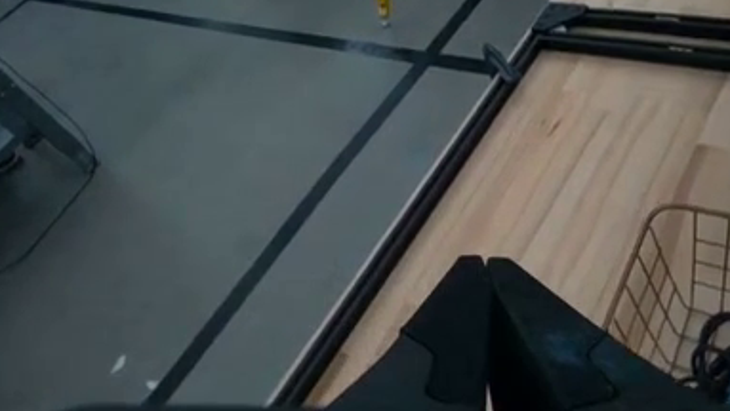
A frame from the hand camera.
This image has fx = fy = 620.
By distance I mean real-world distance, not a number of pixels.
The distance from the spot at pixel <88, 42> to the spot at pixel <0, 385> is 2.29 m.
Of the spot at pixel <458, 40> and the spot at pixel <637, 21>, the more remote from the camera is the spot at pixel <458, 40>.
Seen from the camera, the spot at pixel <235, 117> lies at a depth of 2.71 m.
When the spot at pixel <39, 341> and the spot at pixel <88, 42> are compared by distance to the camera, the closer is the spot at pixel <39, 341>.
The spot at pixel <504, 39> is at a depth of 2.40 m.
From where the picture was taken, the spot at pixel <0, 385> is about 2.20 m away.
